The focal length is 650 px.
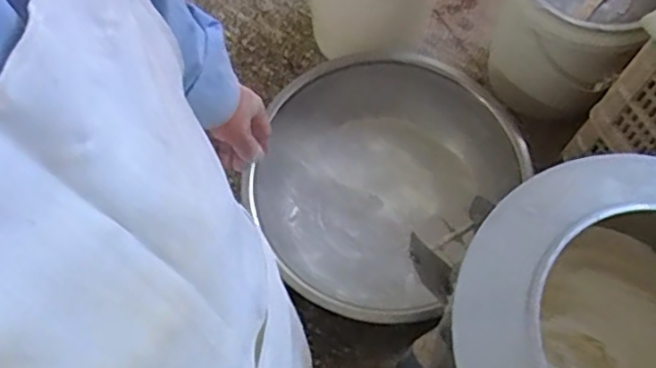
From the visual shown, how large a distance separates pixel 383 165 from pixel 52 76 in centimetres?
125.5

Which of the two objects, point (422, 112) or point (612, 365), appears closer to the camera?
point (612, 365)

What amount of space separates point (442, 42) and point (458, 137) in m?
0.288

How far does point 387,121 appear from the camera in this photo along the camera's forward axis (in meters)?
1.433

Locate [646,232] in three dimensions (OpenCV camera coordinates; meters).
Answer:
(0.380, 0.058, 0.780)

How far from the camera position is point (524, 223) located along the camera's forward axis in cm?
60.4

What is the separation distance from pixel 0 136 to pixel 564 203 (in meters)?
0.532

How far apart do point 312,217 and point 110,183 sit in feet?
3.832

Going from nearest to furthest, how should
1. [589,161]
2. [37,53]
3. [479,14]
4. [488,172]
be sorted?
[37,53]
[589,161]
[488,172]
[479,14]

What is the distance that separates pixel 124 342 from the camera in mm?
238

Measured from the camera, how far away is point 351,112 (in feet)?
4.735

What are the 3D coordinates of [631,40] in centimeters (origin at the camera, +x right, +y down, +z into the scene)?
(47.9, -22.6, 103.2)

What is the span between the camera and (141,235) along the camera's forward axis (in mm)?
232

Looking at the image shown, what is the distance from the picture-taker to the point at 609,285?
2.498 feet

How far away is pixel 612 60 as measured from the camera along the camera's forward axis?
1.083m

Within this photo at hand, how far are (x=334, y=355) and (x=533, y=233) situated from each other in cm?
76.2

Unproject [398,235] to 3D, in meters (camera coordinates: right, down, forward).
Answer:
(0.145, 0.106, 1.348)

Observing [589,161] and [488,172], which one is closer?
[589,161]

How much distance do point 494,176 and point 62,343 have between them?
1199 millimetres

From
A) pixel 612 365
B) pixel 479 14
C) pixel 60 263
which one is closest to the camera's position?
pixel 60 263

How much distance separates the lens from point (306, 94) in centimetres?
143.5

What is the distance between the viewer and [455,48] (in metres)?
1.521

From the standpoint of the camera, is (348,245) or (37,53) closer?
(37,53)
